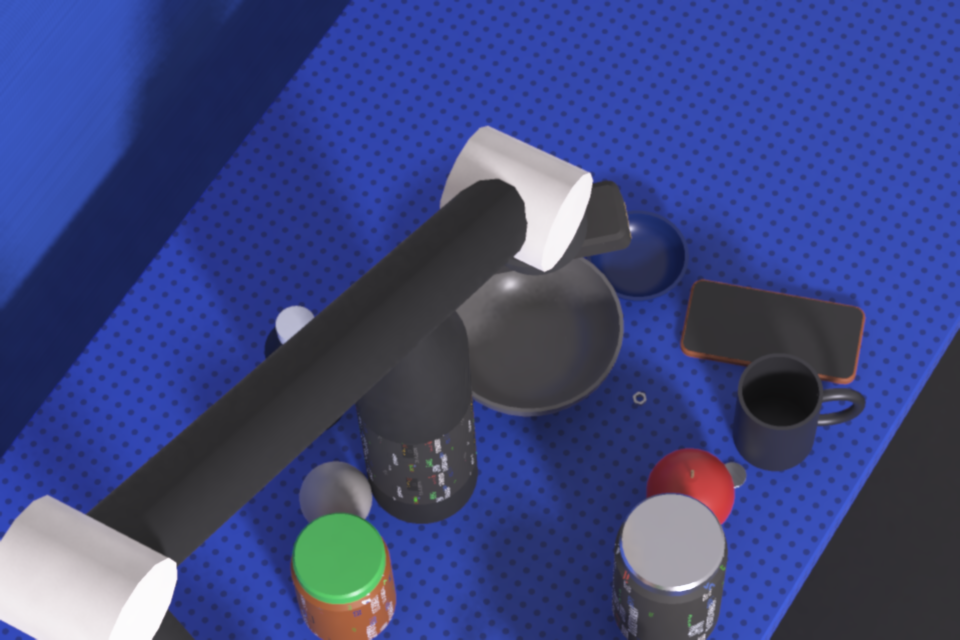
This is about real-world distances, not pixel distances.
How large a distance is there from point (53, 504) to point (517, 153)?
0.397 meters

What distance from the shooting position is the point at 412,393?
74.32 inches

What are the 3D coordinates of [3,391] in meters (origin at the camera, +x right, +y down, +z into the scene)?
(-0.420, 0.063, 2.343)

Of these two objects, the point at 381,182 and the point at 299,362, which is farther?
the point at 381,182

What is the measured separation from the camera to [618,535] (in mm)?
1962

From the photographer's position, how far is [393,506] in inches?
81.94

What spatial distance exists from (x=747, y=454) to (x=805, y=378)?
7.8 centimetres

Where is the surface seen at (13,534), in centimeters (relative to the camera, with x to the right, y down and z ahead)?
(-21.3, 9.8, 121.5)

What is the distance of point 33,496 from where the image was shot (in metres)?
2.119

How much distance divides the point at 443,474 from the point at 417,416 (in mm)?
117

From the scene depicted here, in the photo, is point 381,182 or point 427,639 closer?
point 427,639

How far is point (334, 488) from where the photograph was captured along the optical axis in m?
2.053

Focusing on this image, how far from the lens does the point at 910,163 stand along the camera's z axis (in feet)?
7.324

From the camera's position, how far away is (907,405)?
213.5cm

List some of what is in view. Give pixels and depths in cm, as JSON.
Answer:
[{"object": "phone", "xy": [772, 328], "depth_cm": 215.8}]

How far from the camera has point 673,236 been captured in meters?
2.189

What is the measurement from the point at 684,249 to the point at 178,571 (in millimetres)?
486

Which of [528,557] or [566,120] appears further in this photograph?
[566,120]
